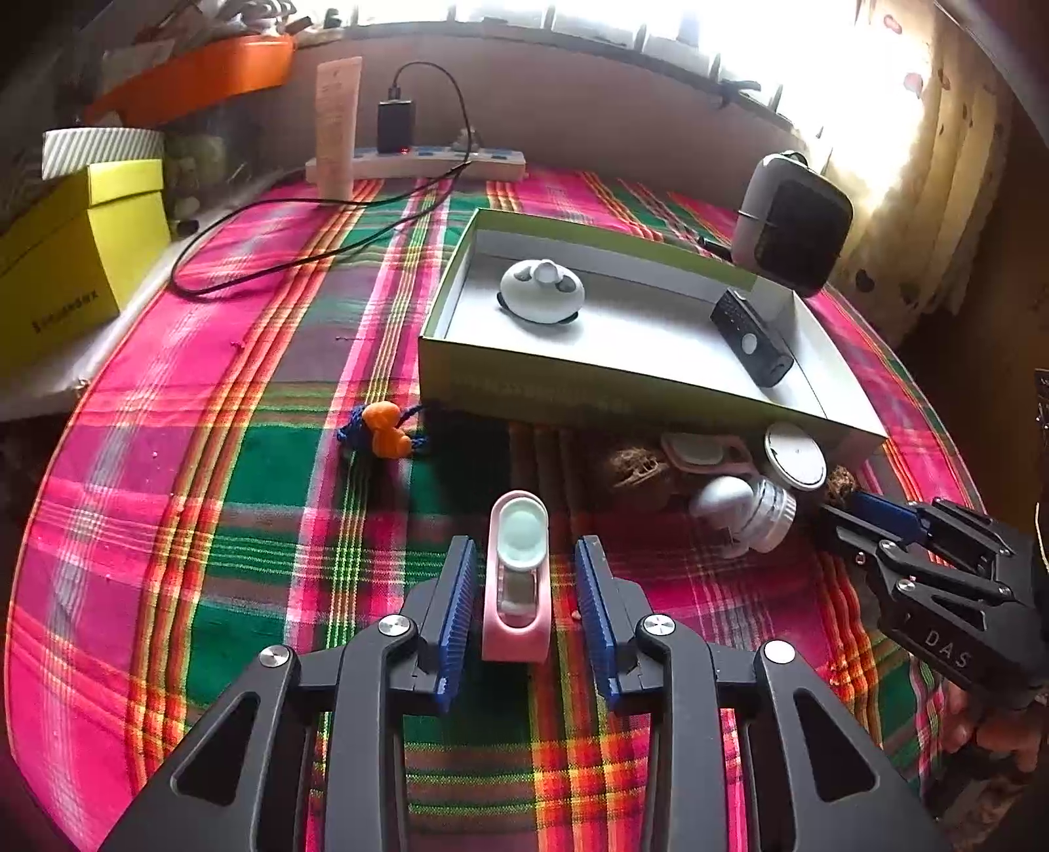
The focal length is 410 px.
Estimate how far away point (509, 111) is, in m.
0.429
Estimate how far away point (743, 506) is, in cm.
13.2
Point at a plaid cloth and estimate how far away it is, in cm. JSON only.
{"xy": [202, 525], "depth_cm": 11.4}
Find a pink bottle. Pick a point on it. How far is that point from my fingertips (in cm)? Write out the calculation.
Where the fingertips would meet: at (523, 551), depth: about 13.1 cm
Pink bottle: at (518, 542), depth: about 11.0 cm
Ahead = object depth - fingertip depth = 11.0 - 13.1 = -2.1 cm
Right of the fingertips: about -0.1 cm
Down from the fingertips: about -0.8 cm
Distance = sqrt(ahead^2 + right^2 + down^2) = sqrt((-2.1)^2 + (-0.1)^2 + (-0.8)^2) = 2.2 cm
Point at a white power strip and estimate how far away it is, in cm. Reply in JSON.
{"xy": [490, 164], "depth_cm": 36.2}
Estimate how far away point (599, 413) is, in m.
0.156
